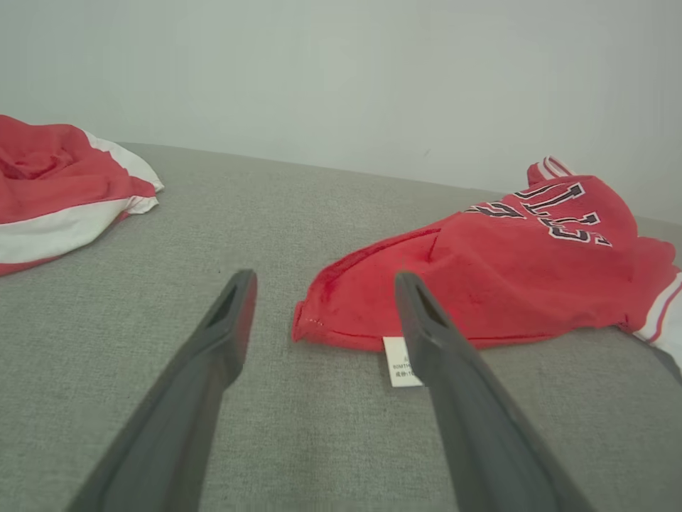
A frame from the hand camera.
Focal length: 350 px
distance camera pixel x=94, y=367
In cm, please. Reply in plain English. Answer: Depth: 18.0 cm.
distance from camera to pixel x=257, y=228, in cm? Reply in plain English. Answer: The camera is 30.4 cm from pixel x=257, y=228.
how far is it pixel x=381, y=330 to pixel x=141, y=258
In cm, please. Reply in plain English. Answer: Somewhere around 18.6 cm.
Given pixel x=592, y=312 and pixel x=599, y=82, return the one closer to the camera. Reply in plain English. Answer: The closer one is pixel x=592, y=312.
